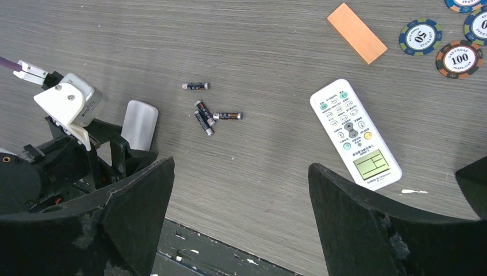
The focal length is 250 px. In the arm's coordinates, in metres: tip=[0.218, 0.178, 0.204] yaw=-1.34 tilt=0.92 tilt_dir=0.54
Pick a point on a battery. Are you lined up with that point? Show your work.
Battery: pixel (200, 104)
Spot straight below the gripper: (295, 149)
Offset right in the image ≈ -0.137 m
Offset up in the image ≈ 0.061 m
Image right, in the arm's axes = (cos(yaw), sin(yaw)) = (cos(-1.34), sin(-1.34)) = (0.229, -0.973)
Image up, in the arm's axes = (-sin(yaw), cos(yaw)) = (0.973, 0.229)
Move = offset right * image right + offset up * image up = -0.137 * (0.229, -0.973) + 0.061 * (0.973, 0.229) = (0.028, 0.147) m
New position = tip + move = (0.218, 0.178) + (0.028, 0.147) = (0.246, 0.325) m
Length of the move = sqrt(0.028^2 + 0.147^2) = 0.150 m
Lined up (within 0.02 m)? 0.150 >= 0.02, so no
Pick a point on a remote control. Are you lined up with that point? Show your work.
Remote control: pixel (355, 137)
Spot straight below the gripper: (295, 149)
Offset right in the image ≈ 0.073 m
Offset up in the image ≈ 0.016 m
Image right, in the arm's axes = (cos(yaw), sin(yaw)) = (cos(-1.34), sin(-1.34)) = (0.229, -0.973)
Image up, in the arm's axes = (-sin(yaw), cos(yaw)) = (0.973, 0.229)
Move = offset right * image right + offset up * image up = 0.073 * (0.229, -0.973) + 0.016 * (0.973, 0.229) = (0.032, -0.067) m
New position = tip + move = (0.218, 0.178) + (0.032, -0.067) = (0.250, 0.111) m
Length of the move = sqrt(0.032^2 + (-0.067)^2) = 0.074 m
Lined up (within 0.02 m)? 0.074 >= 0.02, so no
